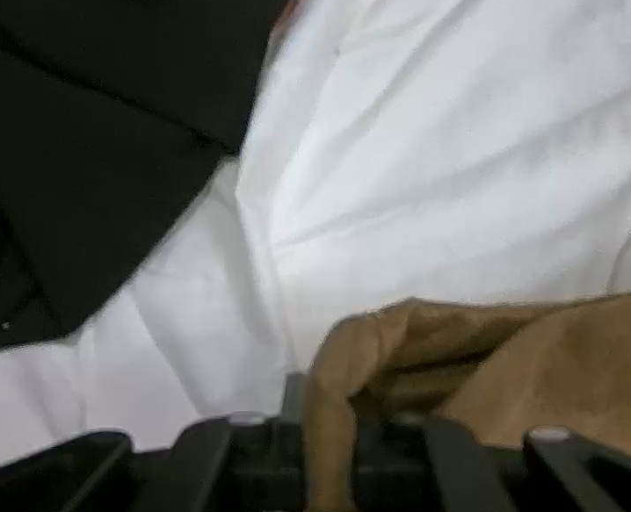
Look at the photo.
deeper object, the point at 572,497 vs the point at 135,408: the point at 135,408
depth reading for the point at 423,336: 6.2 inches
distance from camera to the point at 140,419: 7.8 inches
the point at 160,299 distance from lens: 8.2 inches
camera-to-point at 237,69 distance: 8.3 inches
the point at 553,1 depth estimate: 10.0 inches
